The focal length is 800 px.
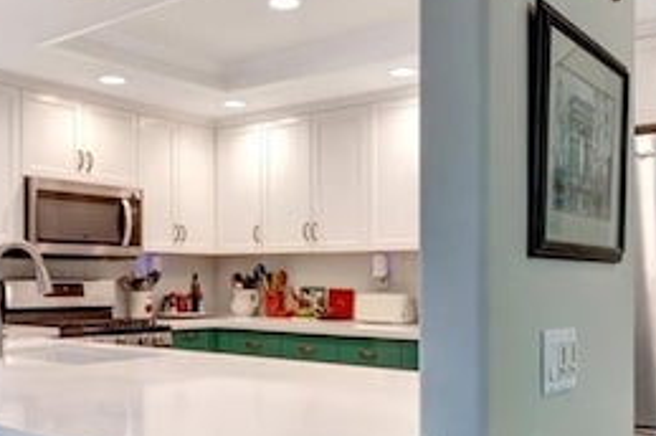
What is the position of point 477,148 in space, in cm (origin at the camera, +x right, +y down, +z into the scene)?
(23, -10, 126)

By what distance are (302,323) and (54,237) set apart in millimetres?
1504

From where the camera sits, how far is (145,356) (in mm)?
2749

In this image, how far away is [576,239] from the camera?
1.58 metres

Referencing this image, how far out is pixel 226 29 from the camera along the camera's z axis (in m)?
4.03

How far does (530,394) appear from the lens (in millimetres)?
1394

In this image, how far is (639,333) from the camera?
3184mm

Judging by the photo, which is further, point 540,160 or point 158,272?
point 158,272

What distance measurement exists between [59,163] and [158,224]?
76 cm

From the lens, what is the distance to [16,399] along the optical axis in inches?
67.3

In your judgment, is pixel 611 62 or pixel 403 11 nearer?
pixel 611 62

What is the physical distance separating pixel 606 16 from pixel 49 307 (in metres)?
3.56

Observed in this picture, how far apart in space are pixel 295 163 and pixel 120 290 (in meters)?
1.38

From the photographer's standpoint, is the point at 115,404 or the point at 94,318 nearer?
the point at 115,404

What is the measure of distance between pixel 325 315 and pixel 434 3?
156 inches

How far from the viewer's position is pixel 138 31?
13.3 ft

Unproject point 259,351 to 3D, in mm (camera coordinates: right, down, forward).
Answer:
(-410, 799, 4664)

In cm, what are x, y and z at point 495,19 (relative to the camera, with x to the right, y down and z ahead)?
(25, -30, 130)

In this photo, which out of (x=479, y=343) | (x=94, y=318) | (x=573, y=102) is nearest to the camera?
(x=479, y=343)

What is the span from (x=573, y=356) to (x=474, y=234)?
49 cm

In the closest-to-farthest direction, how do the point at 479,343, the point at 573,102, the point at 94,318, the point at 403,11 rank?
the point at 479,343, the point at 573,102, the point at 403,11, the point at 94,318

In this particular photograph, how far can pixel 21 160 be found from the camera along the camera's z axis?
14.1 feet

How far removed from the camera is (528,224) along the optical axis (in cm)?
140
